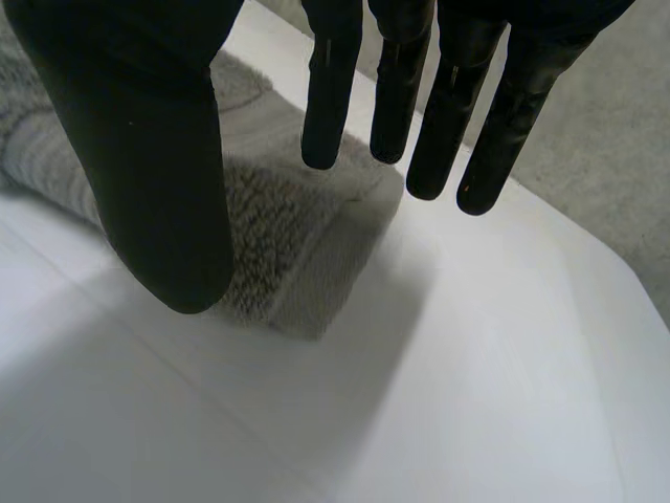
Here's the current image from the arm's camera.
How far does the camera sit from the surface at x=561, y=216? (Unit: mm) 546 millimeters
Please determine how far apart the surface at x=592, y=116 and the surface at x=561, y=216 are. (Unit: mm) 128 millimeters
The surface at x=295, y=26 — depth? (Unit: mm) 599 millimeters
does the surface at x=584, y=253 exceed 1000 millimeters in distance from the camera No
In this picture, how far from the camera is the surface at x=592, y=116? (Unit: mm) 507 millimeters
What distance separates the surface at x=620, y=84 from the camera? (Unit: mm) 484 millimeters
